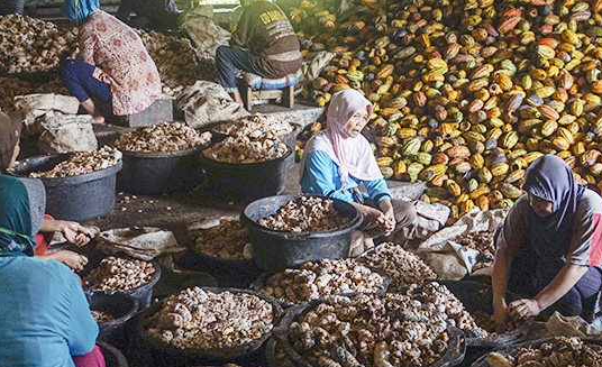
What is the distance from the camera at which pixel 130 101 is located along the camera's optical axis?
530 centimetres

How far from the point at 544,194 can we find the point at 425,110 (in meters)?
2.69

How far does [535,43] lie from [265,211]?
3.20 meters

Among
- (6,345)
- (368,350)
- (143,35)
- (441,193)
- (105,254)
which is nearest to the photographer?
(6,345)

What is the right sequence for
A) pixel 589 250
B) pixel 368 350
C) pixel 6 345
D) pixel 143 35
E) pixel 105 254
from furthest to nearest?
1. pixel 143 35
2. pixel 105 254
3. pixel 589 250
4. pixel 368 350
5. pixel 6 345

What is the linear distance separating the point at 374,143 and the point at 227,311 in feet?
9.86

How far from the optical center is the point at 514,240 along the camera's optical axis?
3.60m

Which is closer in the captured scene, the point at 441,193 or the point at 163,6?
the point at 441,193

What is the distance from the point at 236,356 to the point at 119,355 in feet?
1.52

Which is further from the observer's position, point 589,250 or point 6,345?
point 589,250

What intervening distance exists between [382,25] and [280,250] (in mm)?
3840

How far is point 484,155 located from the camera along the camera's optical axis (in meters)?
5.50

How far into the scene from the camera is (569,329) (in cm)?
289

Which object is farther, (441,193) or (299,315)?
(441,193)

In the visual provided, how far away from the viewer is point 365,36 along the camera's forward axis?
695 centimetres

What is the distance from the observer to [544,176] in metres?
3.26

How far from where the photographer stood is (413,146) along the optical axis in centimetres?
559

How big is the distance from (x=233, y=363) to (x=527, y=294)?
1.69 meters

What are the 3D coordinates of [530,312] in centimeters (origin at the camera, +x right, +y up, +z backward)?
(107, -60, -329)

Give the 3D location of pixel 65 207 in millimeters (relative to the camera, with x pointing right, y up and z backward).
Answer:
(-1344, -136, -4091)

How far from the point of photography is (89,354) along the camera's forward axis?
2241mm

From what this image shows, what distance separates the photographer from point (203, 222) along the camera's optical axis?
14.0ft

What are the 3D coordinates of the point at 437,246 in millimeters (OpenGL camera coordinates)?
(865, -399, -4510)
